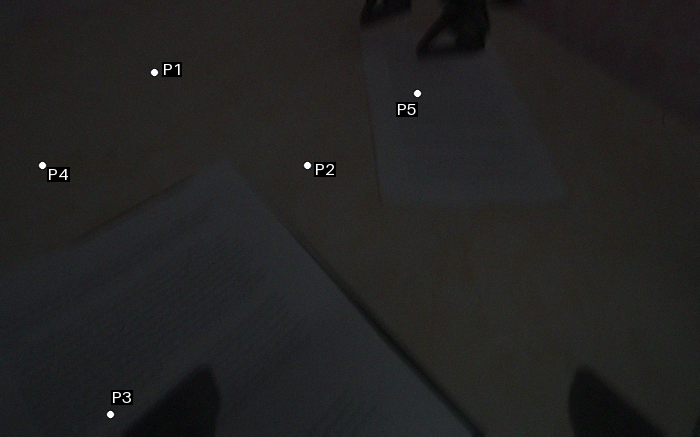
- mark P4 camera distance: 337 mm
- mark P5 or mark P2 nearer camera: Mark P2
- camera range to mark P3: 242 mm
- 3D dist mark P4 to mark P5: 373 mm
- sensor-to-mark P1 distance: 412 mm
